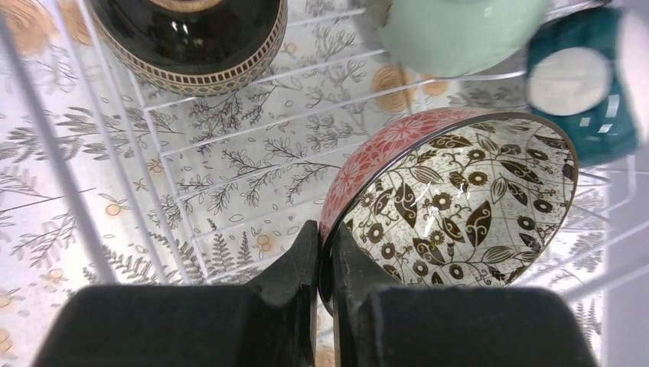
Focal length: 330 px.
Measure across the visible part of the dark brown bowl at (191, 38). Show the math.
Physical span ≈ 9.1 cm
Opposite edges: (110, 48), (279, 48)
Span in pixels = 279 - 110 = 169 px
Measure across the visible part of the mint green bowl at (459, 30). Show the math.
Physical span ≈ 9.5 cm
Opposite edges: (379, 38), (529, 38)
Span in pixels = 529 - 379 = 150 px
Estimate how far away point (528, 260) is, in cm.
16.2
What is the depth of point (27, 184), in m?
0.21
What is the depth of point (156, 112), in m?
0.23
